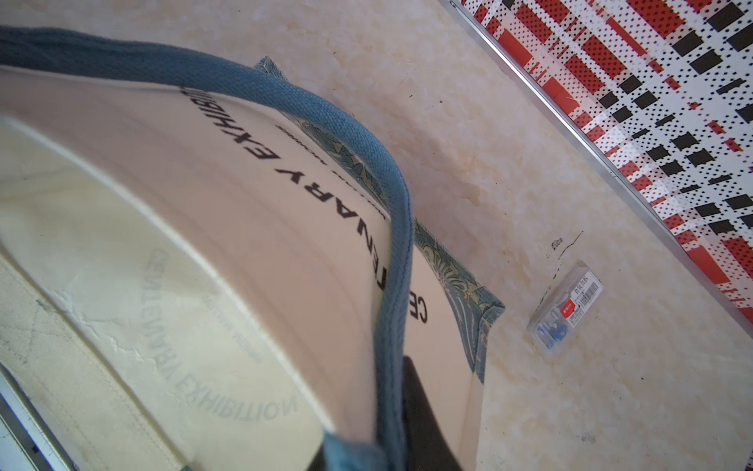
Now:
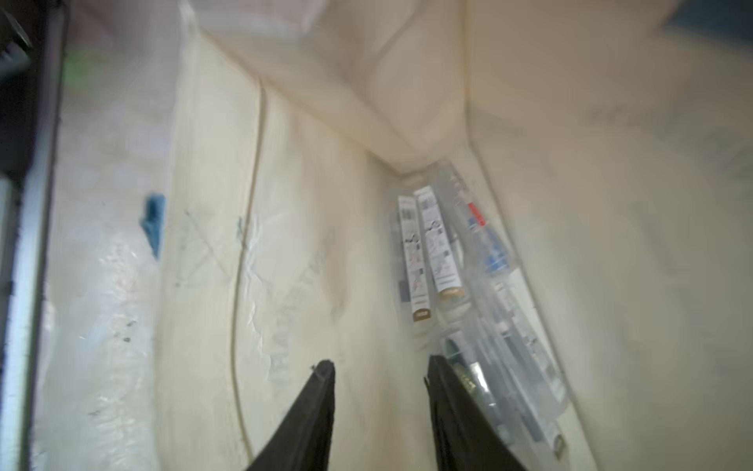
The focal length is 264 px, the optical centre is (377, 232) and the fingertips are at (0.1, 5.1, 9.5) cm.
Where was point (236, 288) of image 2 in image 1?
[82, 338]
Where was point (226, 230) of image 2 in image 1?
[33, 313]
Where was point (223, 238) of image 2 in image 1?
[36, 318]
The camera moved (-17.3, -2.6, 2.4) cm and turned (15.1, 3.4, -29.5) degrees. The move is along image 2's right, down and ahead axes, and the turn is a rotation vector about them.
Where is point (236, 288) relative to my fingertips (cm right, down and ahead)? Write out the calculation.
In image 1: (82, 338)
Lens distortion: small
Corrected for the turn = (82, 338) rotated by (-15.1, -3.4, 29.5) degrees = (-13, 238)
Disparity in x = -13 - 236 = -249 px
Pixels from centre = -13 - 377 = -390 px
Depth = (focal length * move right - pixels from centre * move ahead) / disparity = (264 * (-17.3) - (-390) * 2.4) / (-249) = (-4567.2 - (-936)) / (-249) = -3631.2 / (-249) = 14.6 cm
Right of the camera ≈ -7.8 cm
Down from the camera ≈ 2.9 cm
From the fingertips = (right, down, depth) - fingertips = (-7.8, 2.9, 14.6) - (0.1, 5.1, 9.5) = (-7.9, -2.2, 5.1) cm
Would the fingertips close on that exact spot? no
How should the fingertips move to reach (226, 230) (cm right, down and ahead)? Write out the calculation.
In image 1: (33, 313)
Lens distortion: small
Corrected for the turn = (33, 313) rotated by (-15.1, -3.4, 29.5) degrees = (-36, 187)
Disparity in x = -36 - 226 = -262 px
Pixels from centre = -36 - 377 = -413 px
Depth = (focal length * move right - pixels from centre * move ahead) / disparity = (264 * (-17.3) - (-413) * 2.4) / (-262) = (-4567.2 - (-991.2)) / (-262) = -3576 / (-262) = 13.6 cm
Right of the camera = (x - centre x) * depth / focal length = (226 - 377) * 13.6 / 264 = -7.8 cm
Down from the camera = (y - centre y) * depth / focal length = (230 - 232) * 13.6 / 264 = -0.1 cm
From the fingertips = (right, down, depth) - fingertips = (-7.8, -0.1, 13.6) - (0.1, 5.1, 9.5) = (-7.9, -5.2, 4.1) cm
Would the fingertips close on that exact spot? no
